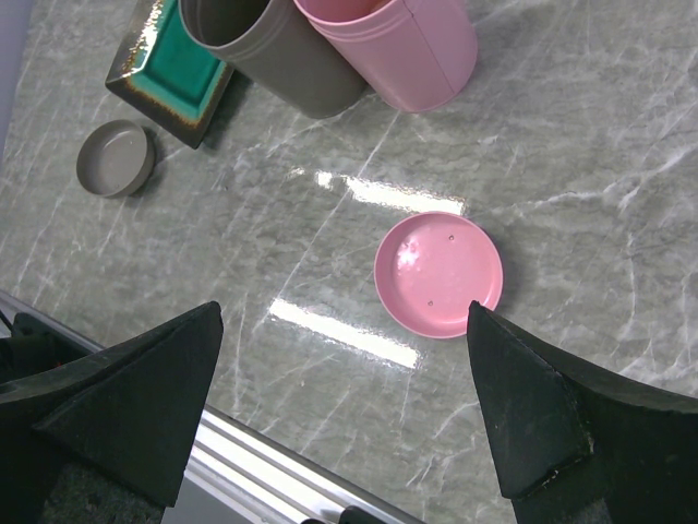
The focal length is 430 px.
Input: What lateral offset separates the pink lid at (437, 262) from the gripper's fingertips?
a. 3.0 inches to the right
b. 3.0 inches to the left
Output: a
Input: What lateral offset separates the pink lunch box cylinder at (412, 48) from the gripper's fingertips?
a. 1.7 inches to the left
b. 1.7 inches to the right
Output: b
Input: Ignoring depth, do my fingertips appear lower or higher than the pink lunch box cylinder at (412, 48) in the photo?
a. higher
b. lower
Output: b
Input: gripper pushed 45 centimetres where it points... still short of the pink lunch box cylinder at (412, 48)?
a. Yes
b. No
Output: b
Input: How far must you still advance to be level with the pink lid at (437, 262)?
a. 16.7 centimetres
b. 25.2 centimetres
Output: a
